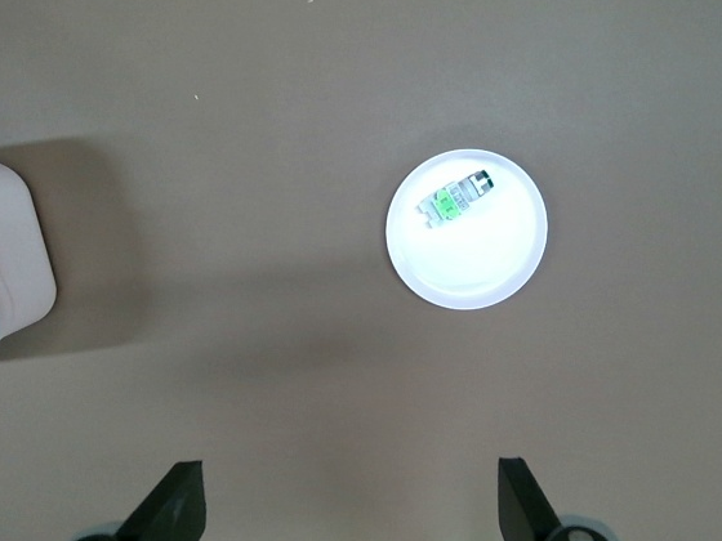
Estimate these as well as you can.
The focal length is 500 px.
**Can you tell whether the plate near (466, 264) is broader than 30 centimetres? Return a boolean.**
false

